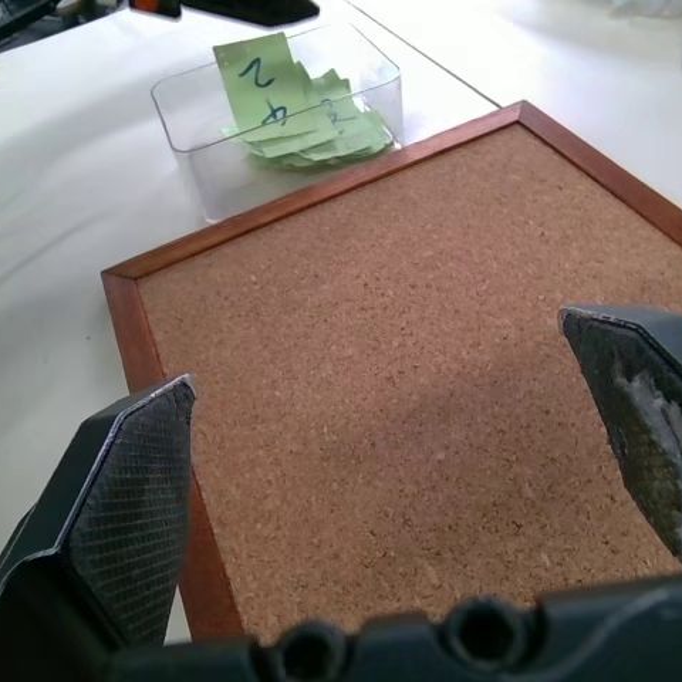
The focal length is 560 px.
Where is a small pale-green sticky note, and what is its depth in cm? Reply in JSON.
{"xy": [260, 74], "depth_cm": 35.1}
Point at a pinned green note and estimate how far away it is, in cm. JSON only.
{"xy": [297, 120], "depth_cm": 36.6}
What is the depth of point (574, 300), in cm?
26.7
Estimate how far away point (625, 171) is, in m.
0.322
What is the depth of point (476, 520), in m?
0.207
